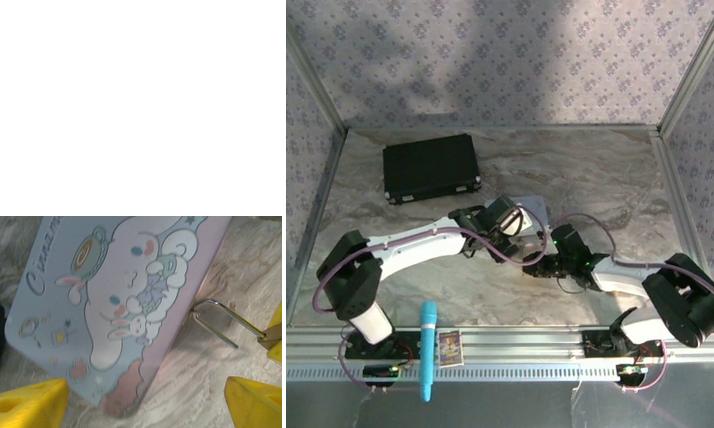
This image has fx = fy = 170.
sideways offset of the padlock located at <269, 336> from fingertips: Right: 9cm
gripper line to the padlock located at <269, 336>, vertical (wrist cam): Up: 1cm
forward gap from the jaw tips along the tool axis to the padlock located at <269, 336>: 4cm
